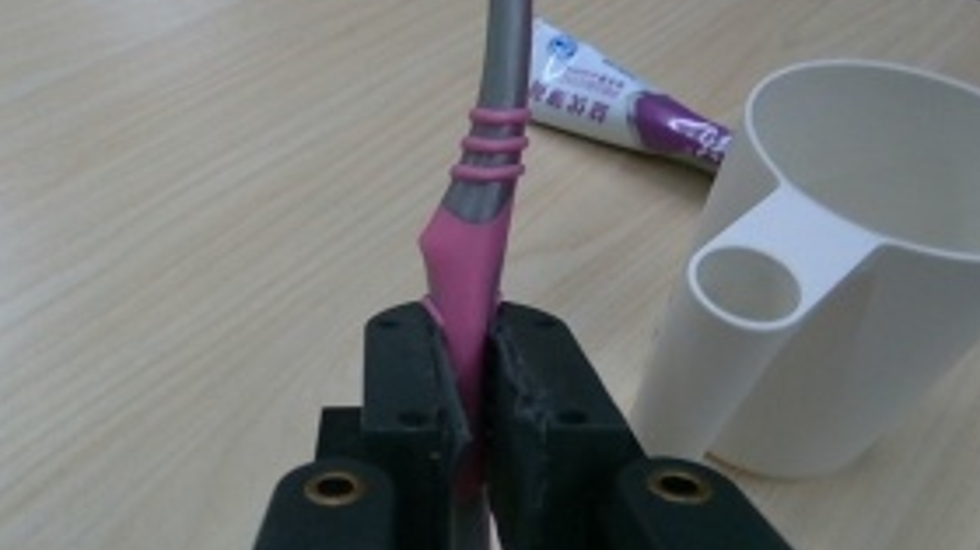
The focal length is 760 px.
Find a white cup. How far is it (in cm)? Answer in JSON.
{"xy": [883, 260], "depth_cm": 15.6}
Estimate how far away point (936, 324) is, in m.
0.167
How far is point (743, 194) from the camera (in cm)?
18.2
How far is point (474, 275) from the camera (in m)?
0.093
